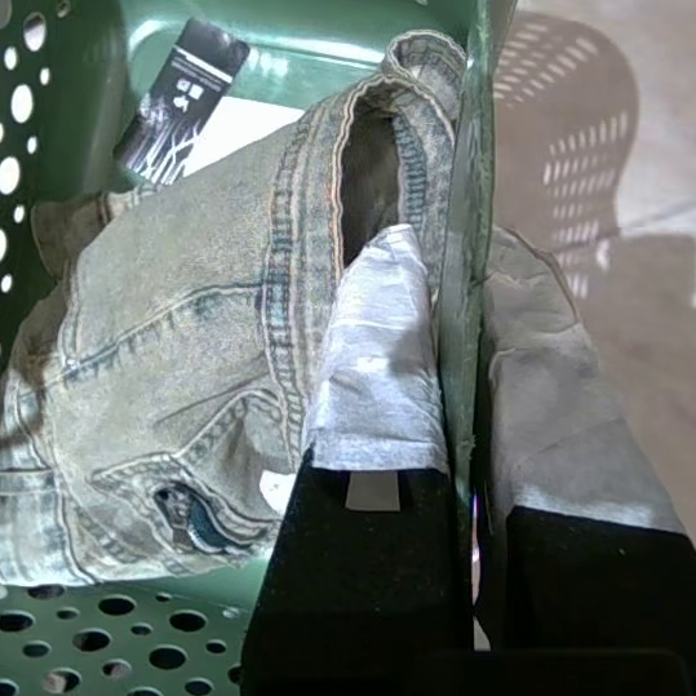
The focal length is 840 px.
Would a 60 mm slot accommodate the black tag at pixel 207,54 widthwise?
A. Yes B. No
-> A.
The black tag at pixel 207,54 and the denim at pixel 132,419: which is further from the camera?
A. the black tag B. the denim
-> A.
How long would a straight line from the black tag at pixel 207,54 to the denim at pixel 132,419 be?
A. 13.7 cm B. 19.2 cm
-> B.
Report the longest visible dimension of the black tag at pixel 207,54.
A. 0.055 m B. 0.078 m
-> B.
